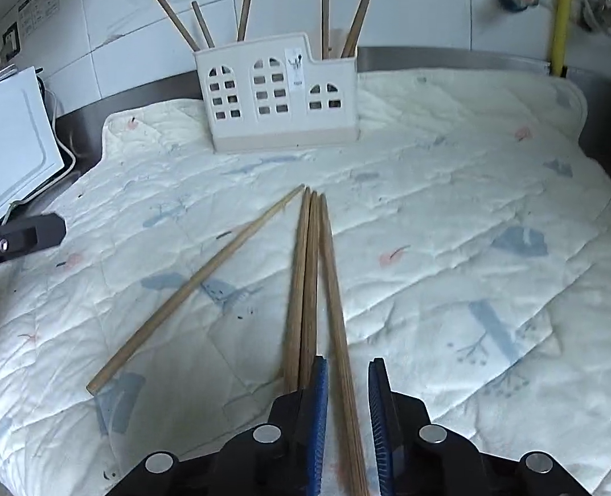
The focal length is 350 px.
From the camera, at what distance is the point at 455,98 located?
39.6cm

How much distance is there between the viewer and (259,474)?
63 mm

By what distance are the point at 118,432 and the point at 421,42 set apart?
0.517m

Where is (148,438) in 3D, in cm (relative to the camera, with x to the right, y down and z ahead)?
(-7.9, 9.0, 14.1)

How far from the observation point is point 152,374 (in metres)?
0.174

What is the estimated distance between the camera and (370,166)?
1.140ft

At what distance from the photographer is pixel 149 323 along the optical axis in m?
0.205

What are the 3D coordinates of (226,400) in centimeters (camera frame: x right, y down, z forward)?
(-4.0, 7.3, 15.6)

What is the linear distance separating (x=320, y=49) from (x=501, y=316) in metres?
0.381

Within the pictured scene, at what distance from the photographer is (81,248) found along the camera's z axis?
30.7cm

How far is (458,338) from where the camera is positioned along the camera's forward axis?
16.1 cm

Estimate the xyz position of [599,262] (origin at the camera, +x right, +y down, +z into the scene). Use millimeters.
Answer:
(206, 5, 183)

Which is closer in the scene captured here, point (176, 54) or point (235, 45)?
point (235, 45)

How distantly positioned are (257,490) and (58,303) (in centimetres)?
27.1

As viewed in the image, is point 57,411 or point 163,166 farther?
point 163,166

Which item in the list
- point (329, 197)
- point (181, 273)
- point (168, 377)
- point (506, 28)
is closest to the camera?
point (168, 377)

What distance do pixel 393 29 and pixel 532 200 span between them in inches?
11.95

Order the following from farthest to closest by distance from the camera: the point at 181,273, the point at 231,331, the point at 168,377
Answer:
the point at 181,273, the point at 231,331, the point at 168,377

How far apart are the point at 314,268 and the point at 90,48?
0.669 m

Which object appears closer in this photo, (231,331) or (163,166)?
(231,331)

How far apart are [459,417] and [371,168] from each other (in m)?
0.265

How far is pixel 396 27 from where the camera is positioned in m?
0.397

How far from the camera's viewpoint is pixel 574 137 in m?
0.364
